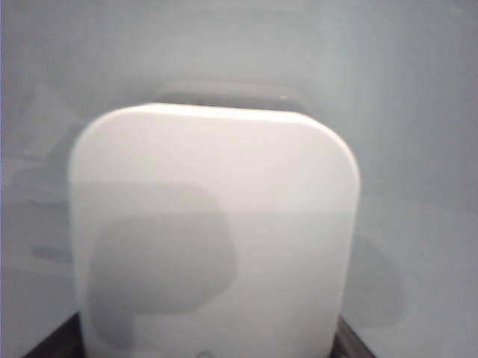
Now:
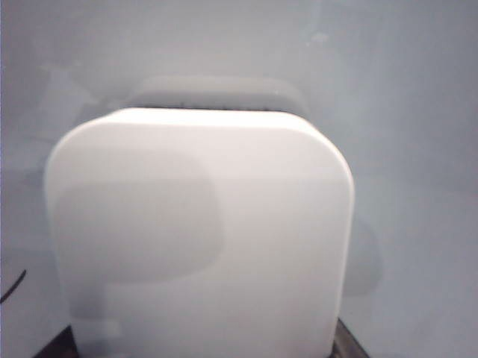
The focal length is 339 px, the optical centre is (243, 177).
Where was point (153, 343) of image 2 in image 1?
out of view
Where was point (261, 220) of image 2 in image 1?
out of view
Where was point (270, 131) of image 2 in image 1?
moved
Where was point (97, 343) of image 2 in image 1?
out of view
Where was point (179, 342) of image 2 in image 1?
out of view
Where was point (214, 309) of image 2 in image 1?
out of view
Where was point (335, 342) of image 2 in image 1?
on the gripper
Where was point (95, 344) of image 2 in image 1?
out of view
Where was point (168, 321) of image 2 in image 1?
out of view
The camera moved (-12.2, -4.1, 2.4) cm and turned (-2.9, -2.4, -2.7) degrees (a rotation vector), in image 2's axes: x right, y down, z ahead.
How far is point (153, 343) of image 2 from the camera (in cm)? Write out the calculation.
Match in image 1: out of view, so can't triangulate
Depth by eye ≈ 8.5 cm
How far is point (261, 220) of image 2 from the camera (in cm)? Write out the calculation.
Match in image 1: out of view, so can't triangulate
Depth by eye ≈ 7.6 cm
